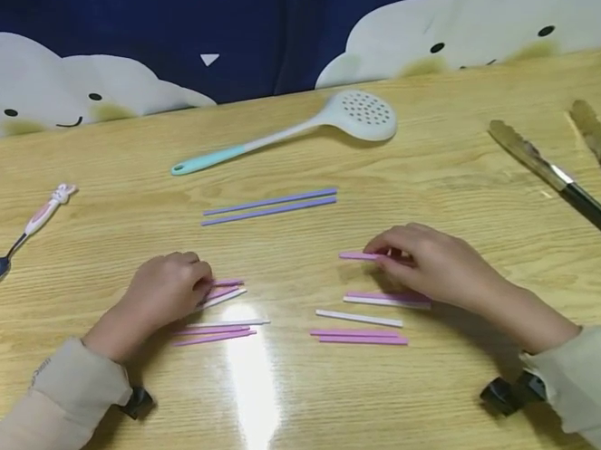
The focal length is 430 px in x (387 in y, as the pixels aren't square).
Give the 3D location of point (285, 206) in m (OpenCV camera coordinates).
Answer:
(-0.020, -0.026, 0.553)

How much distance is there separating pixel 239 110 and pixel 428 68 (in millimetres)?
271

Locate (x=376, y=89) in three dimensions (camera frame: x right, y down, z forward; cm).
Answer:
(10.1, -21.3, 64.7)

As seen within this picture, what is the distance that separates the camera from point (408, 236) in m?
0.43

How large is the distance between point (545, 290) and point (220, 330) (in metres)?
0.34

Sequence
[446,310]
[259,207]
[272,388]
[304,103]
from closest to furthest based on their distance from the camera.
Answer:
[272,388] < [446,310] < [259,207] < [304,103]

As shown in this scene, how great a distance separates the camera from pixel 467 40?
643mm

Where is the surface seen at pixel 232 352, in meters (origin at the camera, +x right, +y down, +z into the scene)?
(-0.073, 0.151, 0.461)

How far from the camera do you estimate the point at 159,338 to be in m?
0.46

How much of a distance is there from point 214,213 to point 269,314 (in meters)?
0.16

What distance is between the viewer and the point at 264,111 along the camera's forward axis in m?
0.63

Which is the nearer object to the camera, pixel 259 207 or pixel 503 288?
pixel 503 288

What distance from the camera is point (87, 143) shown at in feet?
1.97

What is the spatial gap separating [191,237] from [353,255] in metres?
0.20

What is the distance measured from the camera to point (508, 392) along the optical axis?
41.3 cm

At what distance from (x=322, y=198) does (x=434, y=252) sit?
182 millimetres

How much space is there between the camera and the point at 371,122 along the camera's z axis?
0.59 metres

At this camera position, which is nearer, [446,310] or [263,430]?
[263,430]

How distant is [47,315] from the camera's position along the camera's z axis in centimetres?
46.9

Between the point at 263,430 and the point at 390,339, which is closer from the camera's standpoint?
the point at 263,430

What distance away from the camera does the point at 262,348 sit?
1.530ft

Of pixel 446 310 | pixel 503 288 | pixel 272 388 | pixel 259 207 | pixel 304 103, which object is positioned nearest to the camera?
pixel 503 288

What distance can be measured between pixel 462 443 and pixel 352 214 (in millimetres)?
270
